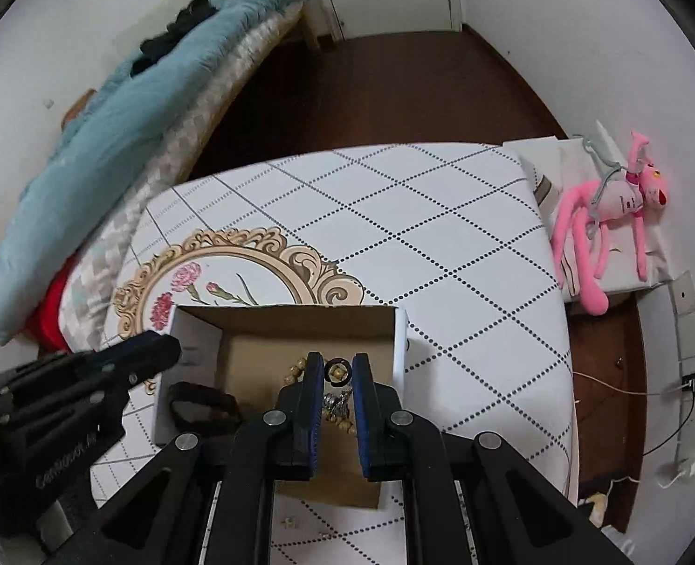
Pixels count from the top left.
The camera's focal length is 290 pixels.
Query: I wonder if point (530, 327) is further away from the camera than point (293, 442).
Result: yes
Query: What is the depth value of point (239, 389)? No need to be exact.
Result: about 24 centimetres
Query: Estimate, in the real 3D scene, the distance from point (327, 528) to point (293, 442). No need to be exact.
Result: about 19 centimetres
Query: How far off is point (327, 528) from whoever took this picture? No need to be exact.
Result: about 17 centimetres
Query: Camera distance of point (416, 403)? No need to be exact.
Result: about 20 centimetres
